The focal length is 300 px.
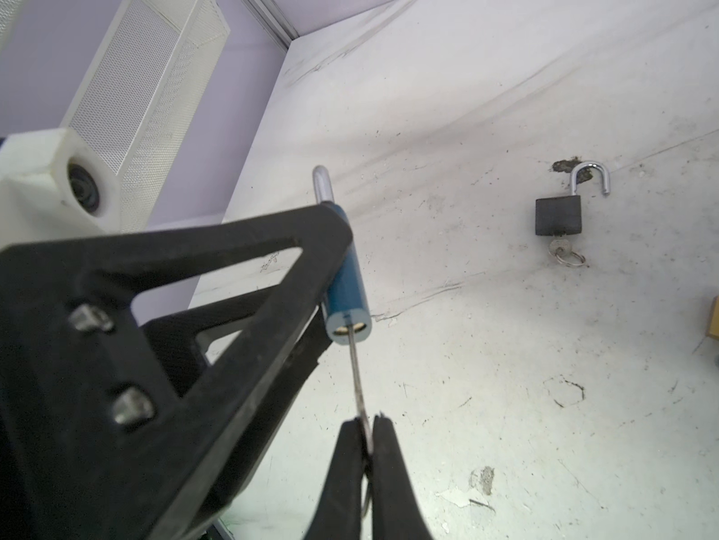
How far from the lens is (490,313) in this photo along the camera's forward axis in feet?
0.857

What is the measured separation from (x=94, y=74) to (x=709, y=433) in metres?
0.696

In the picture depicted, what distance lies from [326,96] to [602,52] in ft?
1.177

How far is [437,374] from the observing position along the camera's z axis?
0.272m

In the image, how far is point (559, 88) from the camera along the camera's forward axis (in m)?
0.280

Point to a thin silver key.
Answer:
[356,374]

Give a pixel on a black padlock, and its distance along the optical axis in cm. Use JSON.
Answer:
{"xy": [557, 219], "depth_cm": 24.2}

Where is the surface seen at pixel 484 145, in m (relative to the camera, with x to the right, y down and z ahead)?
(0.129, -0.121, 0.307)

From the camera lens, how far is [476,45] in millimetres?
347

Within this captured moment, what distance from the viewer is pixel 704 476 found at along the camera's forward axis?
0.573ft

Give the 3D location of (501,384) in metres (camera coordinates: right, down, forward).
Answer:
(0.114, 0.085, 0.243)

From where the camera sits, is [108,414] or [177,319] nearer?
[108,414]

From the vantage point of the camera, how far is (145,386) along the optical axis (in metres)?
0.064

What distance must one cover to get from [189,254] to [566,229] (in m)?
0.264

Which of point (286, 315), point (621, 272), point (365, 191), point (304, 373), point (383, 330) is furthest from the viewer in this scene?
point (365, 191)

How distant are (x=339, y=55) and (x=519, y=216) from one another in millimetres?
409

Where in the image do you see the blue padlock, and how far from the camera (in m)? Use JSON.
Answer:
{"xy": [347, 289], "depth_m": 0.092}

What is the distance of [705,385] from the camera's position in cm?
18.3

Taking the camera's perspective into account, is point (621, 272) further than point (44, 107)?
No

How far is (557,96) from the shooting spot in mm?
279
